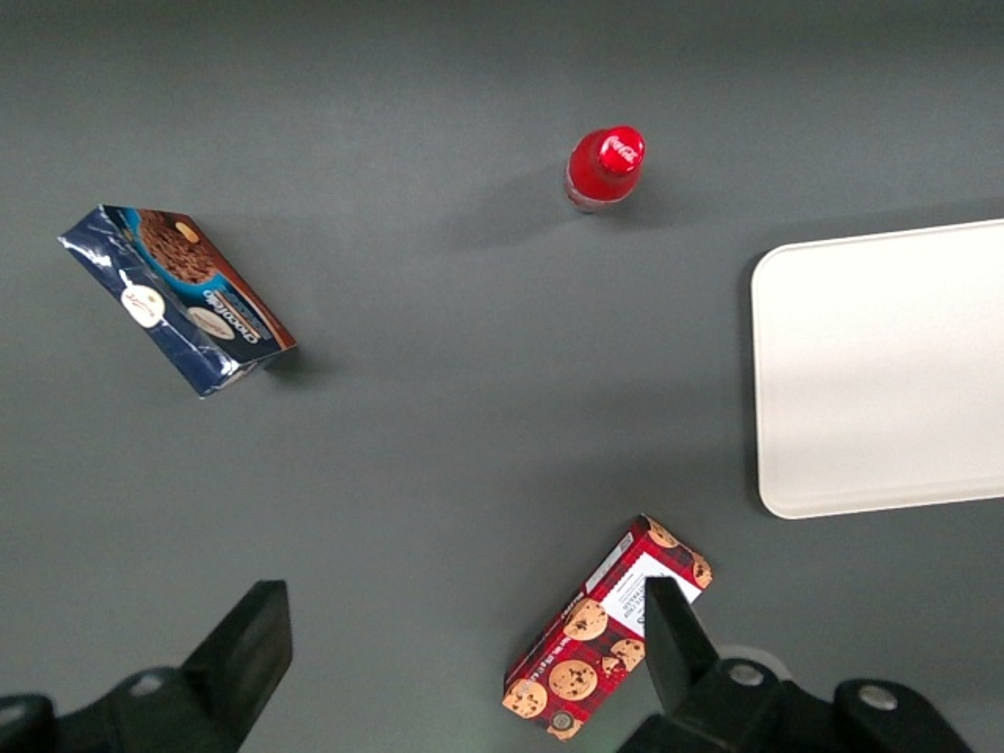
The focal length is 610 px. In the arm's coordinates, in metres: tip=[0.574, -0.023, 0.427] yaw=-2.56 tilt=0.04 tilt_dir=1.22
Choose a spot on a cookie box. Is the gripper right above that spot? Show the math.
Cookie box: at (151, 258)
Spot straight below the gripper: (503, 361)
Error right in the image ≈ -0.237 m
Error up in the image ≈ 0.093 m
Image right, in the arm's axes = (cos(yaw), sin(yaw)) = (cos(-2.56), sin(-2.56)) = (-0.836, -0.549)
Image up, in the arm's axes = (-sin(yaw), cos(yaw)) = (0.549, -0.836)
Move = error right · image right + error up · image up = -0.237 · (-0.836, -0.549) + 0.093 · (0.549, -0.836) = (0.249, 0.052) m
Target = tip + move = (0.574, -0.023) + (0.249, 0.052) = (0.823, 0.029) m
Distance to move = √(0.249² + 0.052²) = 0.254 m
Lined up (within 0.02 m)? 0.254 ≥ 0.02, so no
